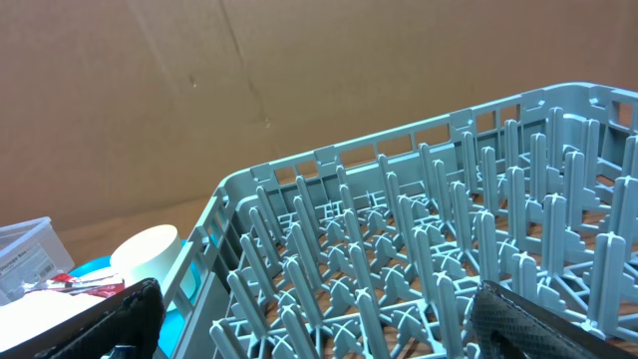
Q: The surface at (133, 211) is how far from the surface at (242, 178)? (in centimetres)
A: 42
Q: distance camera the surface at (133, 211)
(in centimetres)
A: 73
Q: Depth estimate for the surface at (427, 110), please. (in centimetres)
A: 57
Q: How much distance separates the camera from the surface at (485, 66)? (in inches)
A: 21
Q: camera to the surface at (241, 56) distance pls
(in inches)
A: 22
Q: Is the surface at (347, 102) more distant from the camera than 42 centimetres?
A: yes
